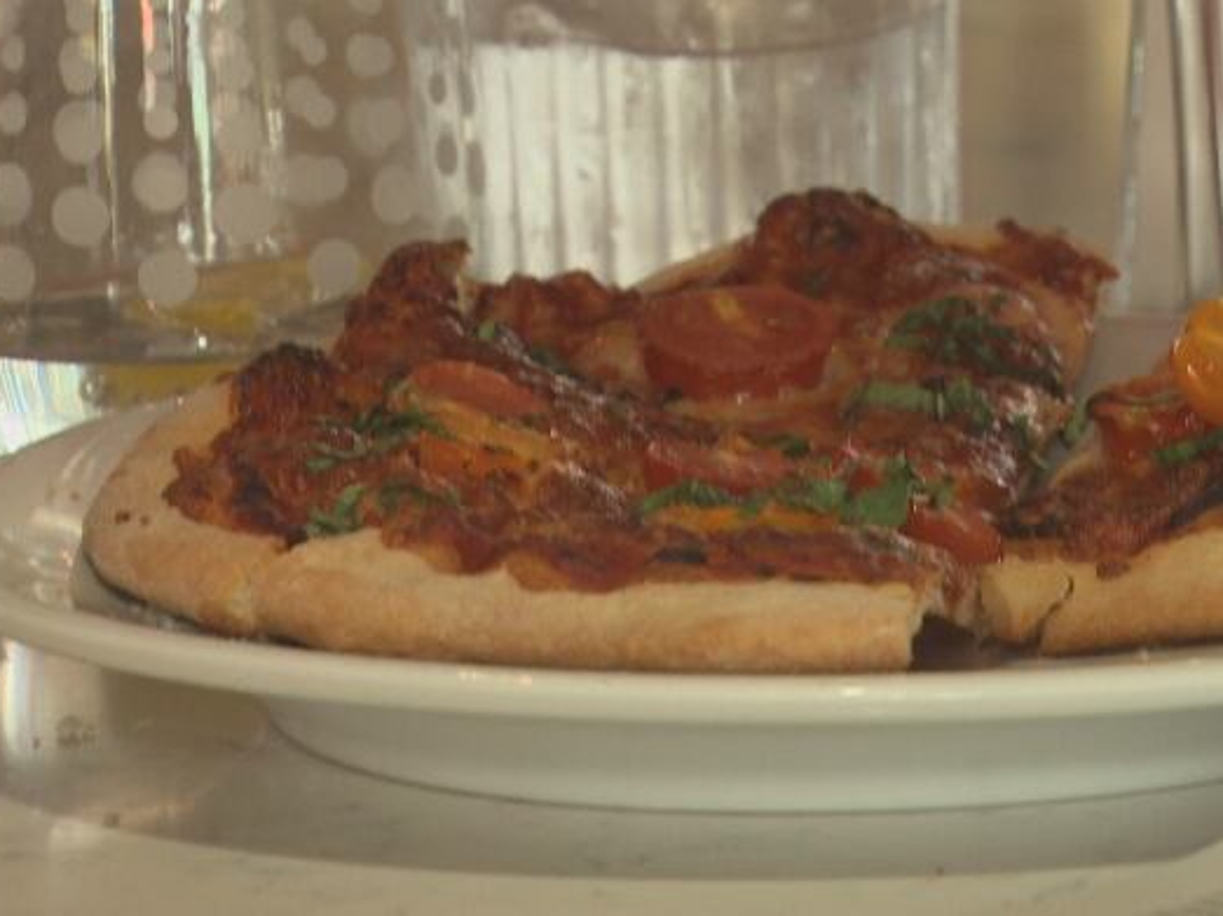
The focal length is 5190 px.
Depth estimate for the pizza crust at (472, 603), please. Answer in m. 0.641
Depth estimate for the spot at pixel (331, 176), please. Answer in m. 0.876
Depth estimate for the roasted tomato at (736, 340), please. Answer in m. 0.806
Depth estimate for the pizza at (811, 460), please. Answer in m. 0.718
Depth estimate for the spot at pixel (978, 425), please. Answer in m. 0.765
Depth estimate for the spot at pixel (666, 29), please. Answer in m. 1.037
